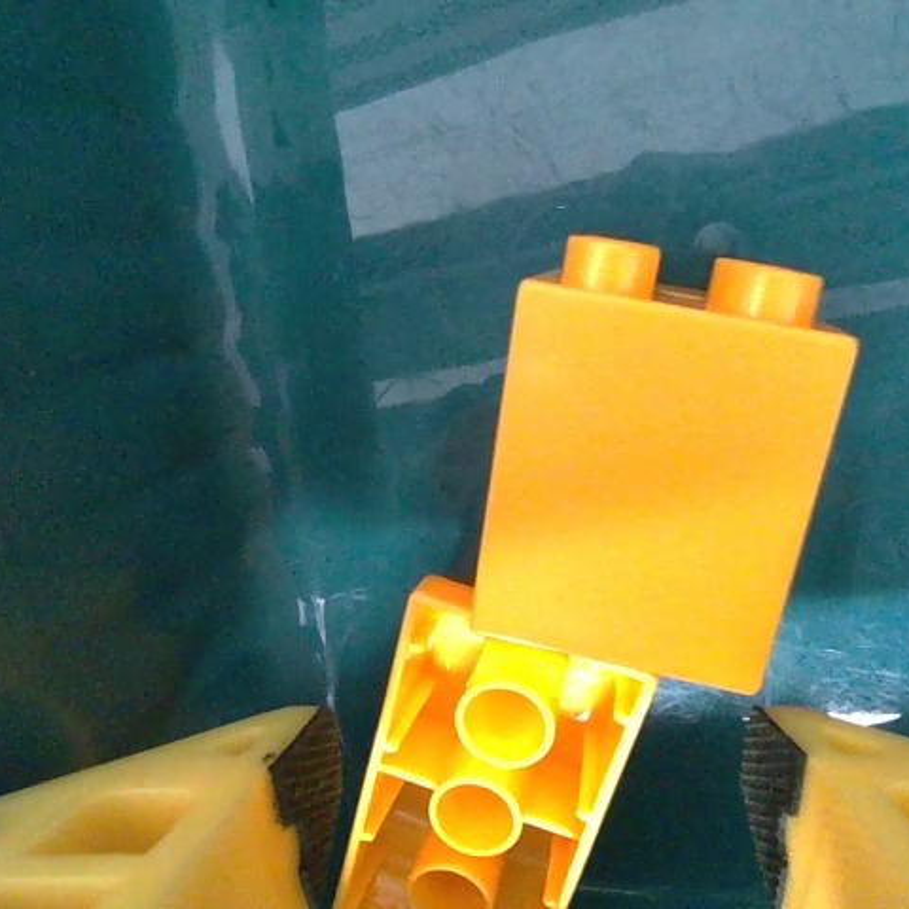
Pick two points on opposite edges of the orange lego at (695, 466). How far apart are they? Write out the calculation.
Real size ≈ 3.2 cm
Opposite edges: (498, 426), (816, 491)
Apparent size = √((816 − 498)² + (491 − 426)²) = 325 px
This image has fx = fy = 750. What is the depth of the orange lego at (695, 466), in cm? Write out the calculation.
Depth = focal length × real size ÷ apparent size = 750 × 3.2 ÷ 325 = 7.4 cm
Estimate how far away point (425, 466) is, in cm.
11.1
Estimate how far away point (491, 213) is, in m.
0.100
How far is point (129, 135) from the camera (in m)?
0.093
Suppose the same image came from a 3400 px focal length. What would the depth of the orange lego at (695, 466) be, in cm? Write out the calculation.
Depth = focal length × real size ÷ apparent size = 3400 × 3.2 ÷ 325 = 33.5 cm
